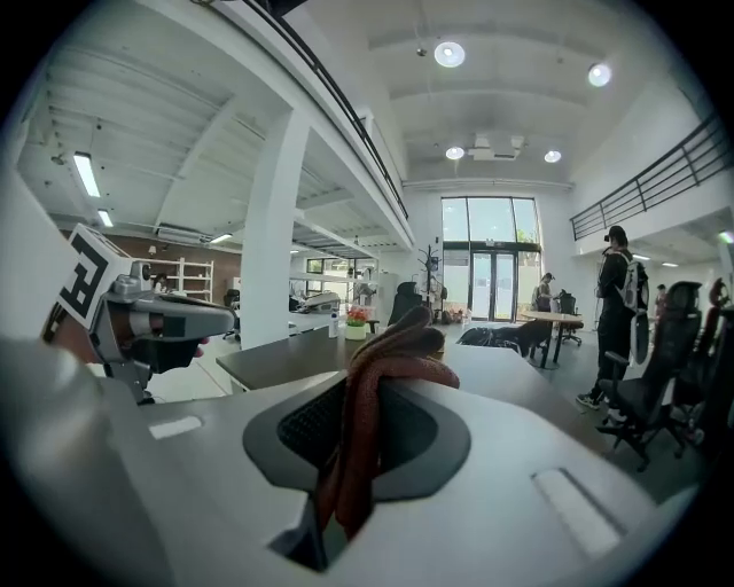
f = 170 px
**is the table at (288, 357) closer than 0.4 meters to the camera
Answer yes or no.**
no

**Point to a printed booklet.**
There isn't a printed booklet in this view.

**Locate any cloth with one point.**
(374, 401)

